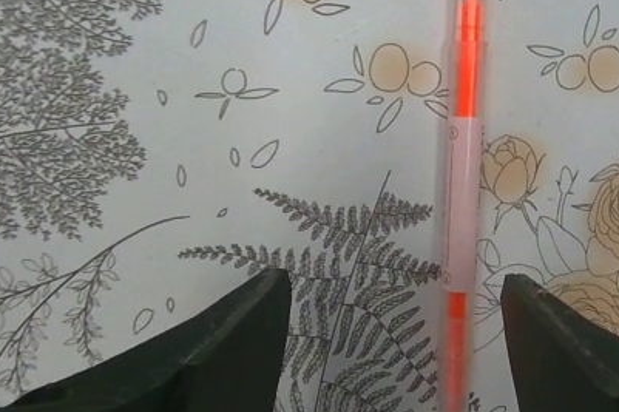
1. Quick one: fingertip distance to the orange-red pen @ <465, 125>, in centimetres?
4.6 cm
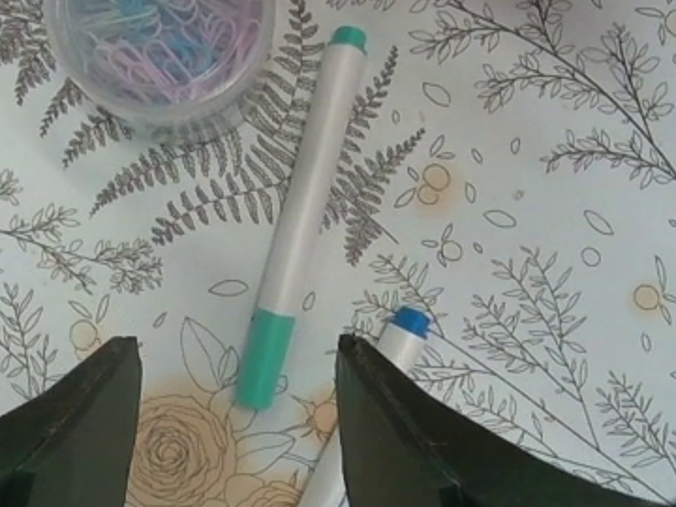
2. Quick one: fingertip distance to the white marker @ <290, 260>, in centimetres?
8.7 cm
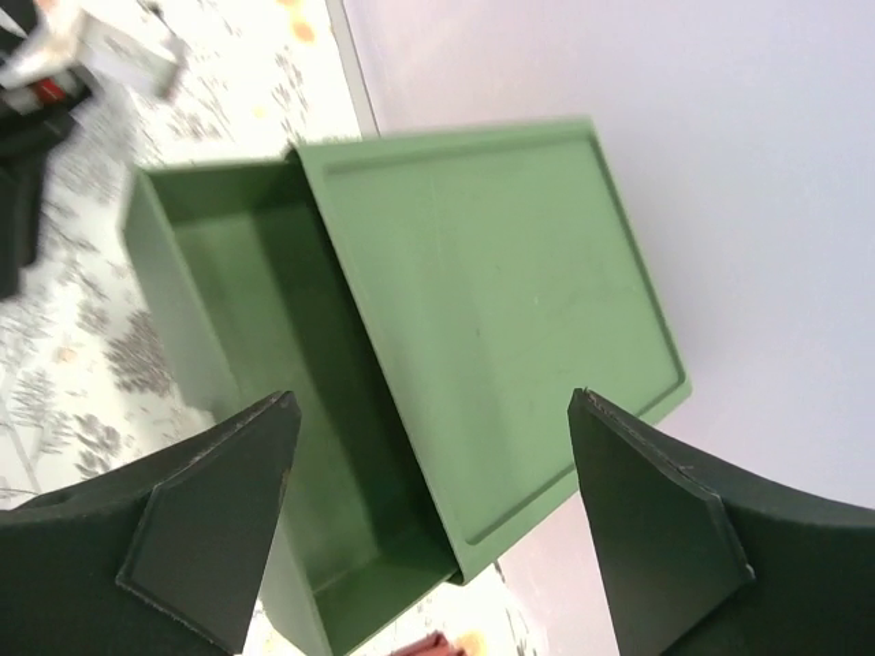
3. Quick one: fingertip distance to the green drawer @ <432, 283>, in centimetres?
9.5 cm
